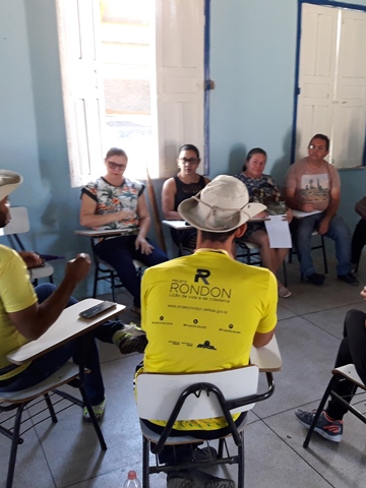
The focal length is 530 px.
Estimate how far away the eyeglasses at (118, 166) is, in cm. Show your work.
Opposite edges: (107, 163), (126, 167)
Physical span ≈ 13.6 cm
Apparent span = √((126 - 107)² + (167 - 163)²) = 19 px
Distance from the camera = focal length · physical span / apparent span = 530 · 13.6 / 19 = 379.4 cm
